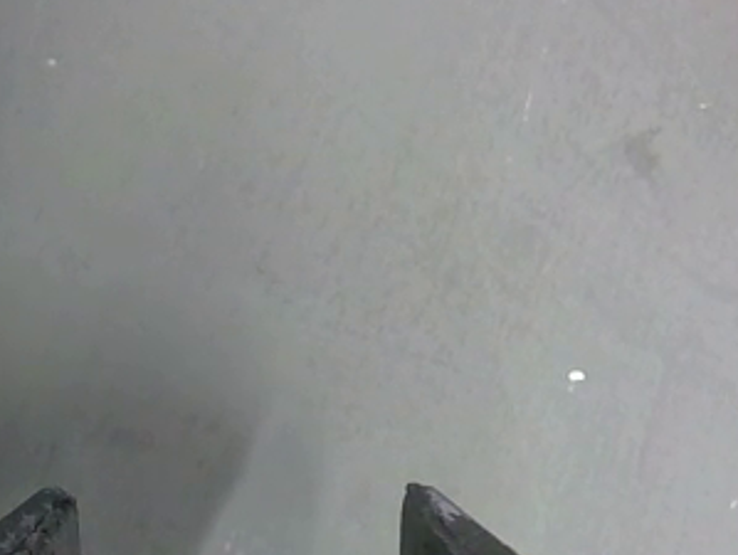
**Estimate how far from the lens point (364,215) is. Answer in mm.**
191 millimeters

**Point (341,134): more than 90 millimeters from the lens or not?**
yes

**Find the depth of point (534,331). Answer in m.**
0.215 meters

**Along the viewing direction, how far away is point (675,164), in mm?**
245 millimeters

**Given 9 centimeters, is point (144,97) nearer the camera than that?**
no

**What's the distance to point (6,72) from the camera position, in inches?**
6.0 inches

